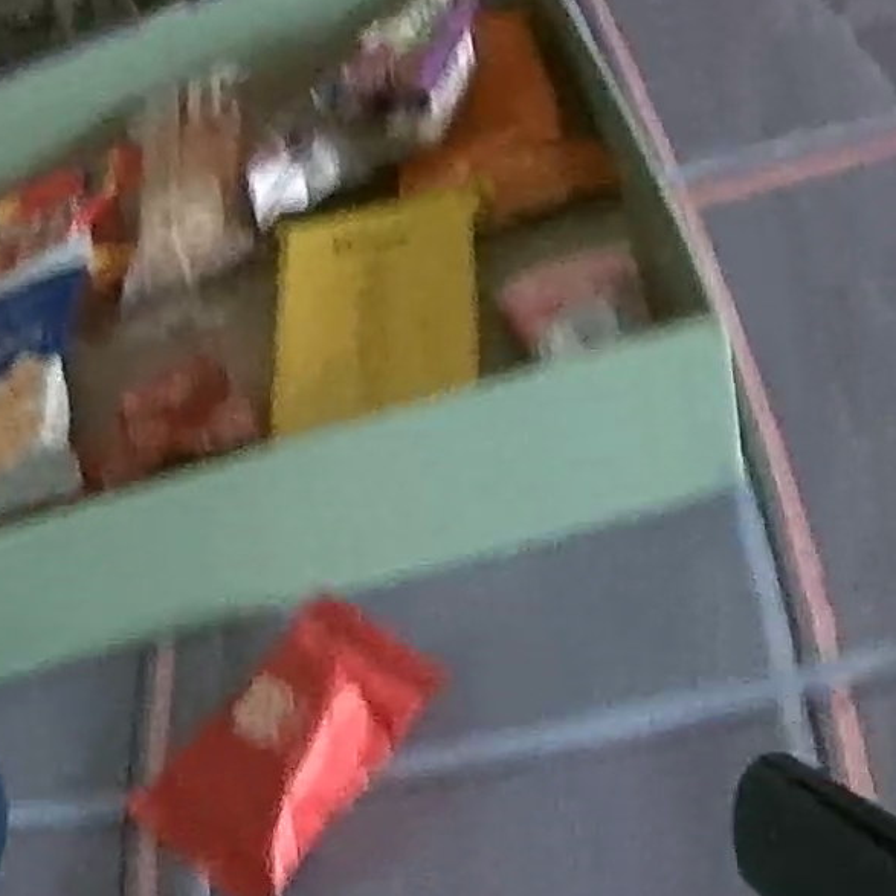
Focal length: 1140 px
In the robot's view, is the red packet wider than 5 cm?
no
Within the camera frame, is the mint green box near (168, 548) situated up or down from the red packet?
up
